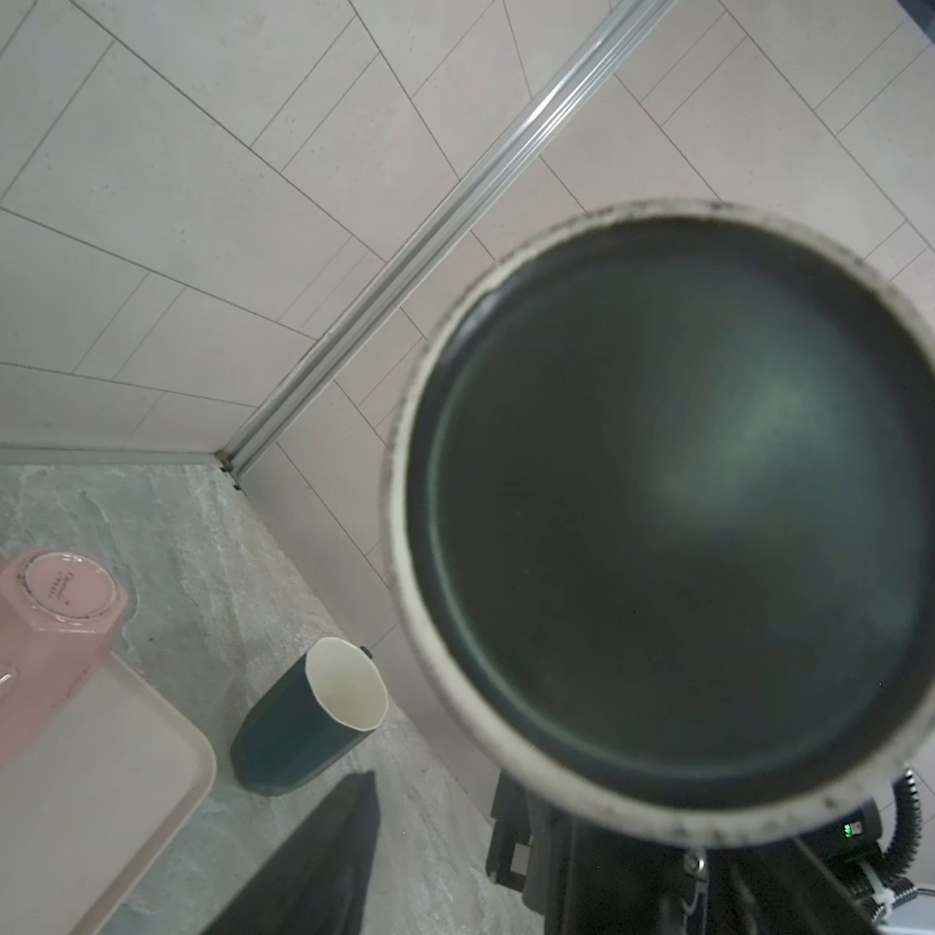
If the robot was trying to centre the teal mug at (322,706), did its aim overshoot to the left? no
Going to the teal mug at (322,706) and then back again, does the gripper move leftward first, in the camera's view? yes
To slide the pale pink rectangular tray at (26,845) away from the centre of the photo, which side of it should I push, right or left? right
